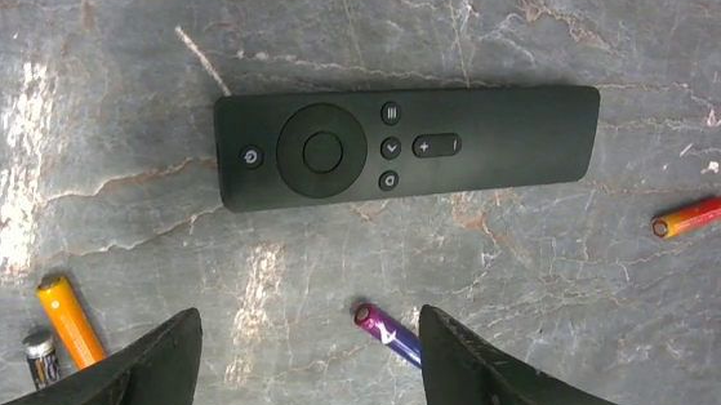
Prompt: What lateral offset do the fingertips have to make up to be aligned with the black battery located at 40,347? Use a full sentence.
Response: Relative to the jaws, the side-to-side position of the black battery located at 40,347 is 0.092 meters left.

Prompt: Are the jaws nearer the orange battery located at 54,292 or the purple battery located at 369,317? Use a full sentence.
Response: In the comparison of the orange battery located at 54,292 and the purple battery located at 369,317, the gripper's nearest is the purple battery.

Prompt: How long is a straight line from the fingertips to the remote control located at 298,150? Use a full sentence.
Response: The remote control located at 298,150 lies roughly 0.059 meters from the fingertips.

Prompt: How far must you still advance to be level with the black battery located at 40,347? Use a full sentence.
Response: The approach-axis offset between the TCP and the black battery located at 40,347 is 0.006 meters.

